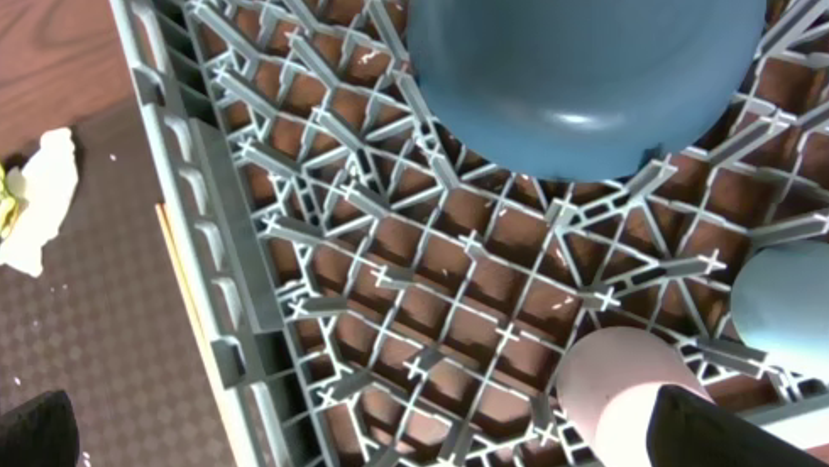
What's the straight-line gap from fingertip to the pink cup at pixel (x=616, y=369)? Report lengths in mm. A rough figure will do.
Answer: Around 228 mm to the pink cup at pixel (x=616, y=369).
From the jaws, how far left or right is the light blue cup at pixel (x=823, y=296)? Report lengths in mm. A rough figure will do.
Answer: Close to 207 mm to the right.
What left-right and up-down translation of the end effector aligns it with the grey rack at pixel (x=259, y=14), leaving depth alone? Report lengths in mm. A rough figure will do.
Answer: Translate 90 mm to the left and 49 mm up.
What is the depth gap between the gripper fingertips and the grey rack, along the approach direction only? Report lengths in mm. A rough figure will do.
Answer: 400 mm in the pointing direction.
fingertips to the light blue cup at pixel (x=823, y=296), forward component along the tool axis only? Report lengths in mm. A rough figure will do.
Answer: Approx. 144 mm.
